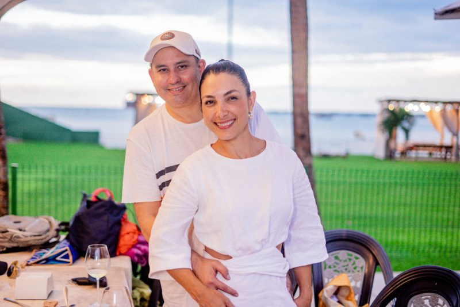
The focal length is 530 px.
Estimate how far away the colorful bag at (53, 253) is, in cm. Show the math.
Endpoints: (28, 259), (78, 258)
Real size ≈ 35.5 cm
Apparent size = √((78 - 28)² + (259 - 258)²) = 50 px
Distance = focal length · real size / apparent size = 530 · 35.5 / 50 = 376.3 cm
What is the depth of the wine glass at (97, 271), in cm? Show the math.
Endpoints: (97, 243), (97, 306)
Real size ≈ 32.8 cm
Apparent size = 306 - 243 = 63 px
Distance = focal length · real size / apparent size = 530 · 32.8 / 63 = 275.9 cm
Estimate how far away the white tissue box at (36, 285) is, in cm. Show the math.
Endpoints: (14, 285), (53, 285)
Real size ≈ 20.8 cm
Apparent size = 53 - 14 = 39 px
Distance = focal length · real size / apparent size = 530 · 20.8 / 39 = 282.7 cm
